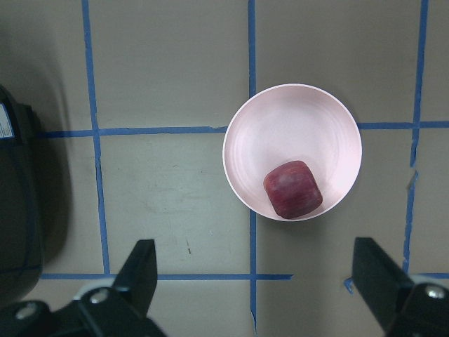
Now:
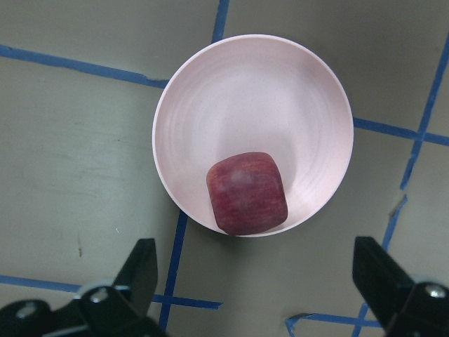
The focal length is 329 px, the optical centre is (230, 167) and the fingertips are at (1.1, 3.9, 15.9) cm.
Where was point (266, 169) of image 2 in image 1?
[301, 170]
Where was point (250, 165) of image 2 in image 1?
[290, 170]
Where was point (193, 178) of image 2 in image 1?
[255, 187]
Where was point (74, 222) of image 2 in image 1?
[182, 231]
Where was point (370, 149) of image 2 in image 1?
[378, 143]
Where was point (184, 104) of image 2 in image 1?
[239, 139]
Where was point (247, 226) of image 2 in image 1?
[296, 209]
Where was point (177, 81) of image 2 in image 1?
[233, 126]
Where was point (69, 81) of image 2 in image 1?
[165, 140]
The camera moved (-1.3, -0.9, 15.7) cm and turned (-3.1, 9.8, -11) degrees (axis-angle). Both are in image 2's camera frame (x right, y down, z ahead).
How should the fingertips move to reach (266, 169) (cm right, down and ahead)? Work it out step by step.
In image 1: (301, 170)
Lens distortion: small
With the camera's turn undone = (301, 170) rotated by (3.1, -9.8, 11) degrees = (244, 160)
Disparity in x = 244 - 266 = -22 px
Pixels from centre = 244 - 230 = 14 px
Depth = (focal length × move right - pixels from centre × move ahead) / disparity = (329 × (-1.3) - 14 × 15.7) / (-22) = (-427.7 - 219.8) / (-22) = -647.5 / (-22) = 29.4 cm
Right of the camera = (x - centre x) × depth / focal length = (266 - 230) × 29.4 / 329 = 3.2 cm
Down from the camera = (y - centre y) × depth / focal length = (169 - 167) × 29.4 / 329 = 0.2 cm
Offset = (right, down, depth) - fingertips = (3.2, 0.2, 29.4) - (1.1, 3.9, 15.9) = (2.1, -3.7, 13.5) cm
Would the fingertips close on that exact spot? no
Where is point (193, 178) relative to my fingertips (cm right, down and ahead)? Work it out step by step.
In image 1: (255, 187)
Lens distortion: small, but the shift is too small to rely on once the turn is undone
Estimated depth ≈ 34.2 cm
Right of the camera = (x - centre x) × depth / focal length = (193 - 230) × 34.2 / 329 = -3.8 cm
Down from the camera = (y - centre y) × depth / focal length = (178 - 167) × 34.2 / 329 = 1.1 cm
Offset = (right, down, depth) - fingertips = (-3.8, 1.1, 34.2) - (1.1, 3.9, 15.9) = (-4.9, -2.8, 18.3) cm
Would the fingertips close on that exact spot? no
